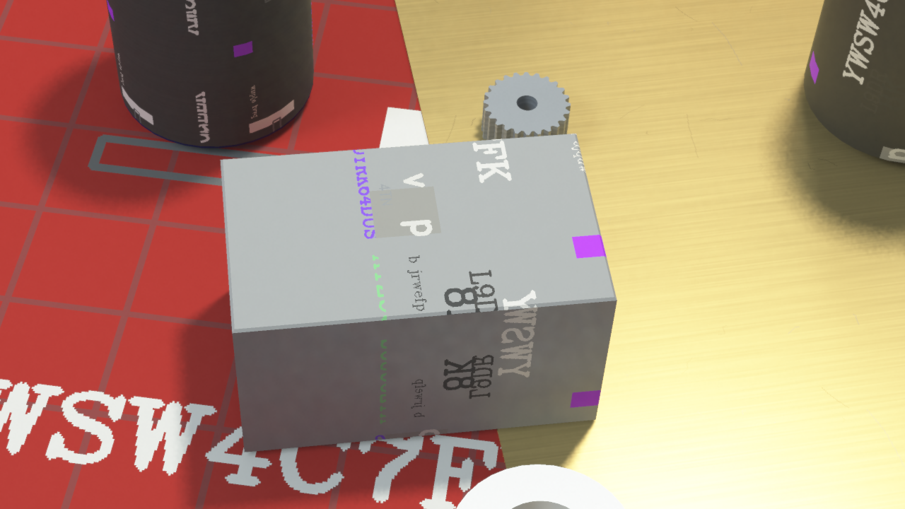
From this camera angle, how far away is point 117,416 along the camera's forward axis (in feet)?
1.889

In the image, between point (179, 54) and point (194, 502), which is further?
point (179, 54)

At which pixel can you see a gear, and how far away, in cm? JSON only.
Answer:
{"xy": [524, 108], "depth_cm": 65.9}

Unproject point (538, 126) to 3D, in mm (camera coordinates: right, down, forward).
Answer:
(32, -47, 644)

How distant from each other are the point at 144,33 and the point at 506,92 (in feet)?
0.448

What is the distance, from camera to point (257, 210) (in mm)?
546

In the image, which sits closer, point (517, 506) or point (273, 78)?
point (517, 506)

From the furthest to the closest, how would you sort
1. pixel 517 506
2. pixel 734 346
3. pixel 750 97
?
pixel 750 97 → pixel 734 346 → pixel 517 506

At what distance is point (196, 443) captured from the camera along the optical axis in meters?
0.570

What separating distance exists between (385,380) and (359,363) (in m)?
0.013

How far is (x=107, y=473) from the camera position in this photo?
22.12 inches

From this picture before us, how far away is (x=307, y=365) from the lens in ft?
1.752

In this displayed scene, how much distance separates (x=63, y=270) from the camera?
614 millimetres

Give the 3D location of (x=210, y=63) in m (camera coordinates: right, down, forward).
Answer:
(-0.085, -0.067, 0.614)

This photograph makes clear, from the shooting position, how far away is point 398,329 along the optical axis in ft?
1.727

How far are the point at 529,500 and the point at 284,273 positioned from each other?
0.337 feet

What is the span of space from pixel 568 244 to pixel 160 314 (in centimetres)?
15.2

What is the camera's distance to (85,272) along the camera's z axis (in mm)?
614
